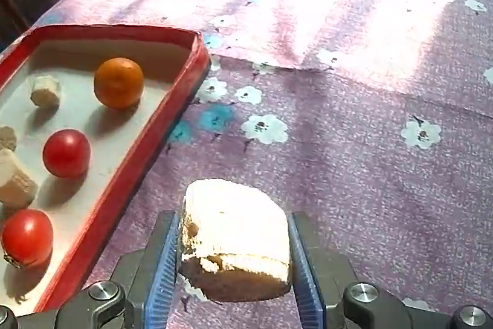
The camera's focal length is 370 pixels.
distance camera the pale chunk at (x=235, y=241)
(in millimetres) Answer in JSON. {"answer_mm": 98}
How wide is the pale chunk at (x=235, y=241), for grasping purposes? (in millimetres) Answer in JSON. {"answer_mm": 32}
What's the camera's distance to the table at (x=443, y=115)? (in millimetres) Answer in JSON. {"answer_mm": 195}
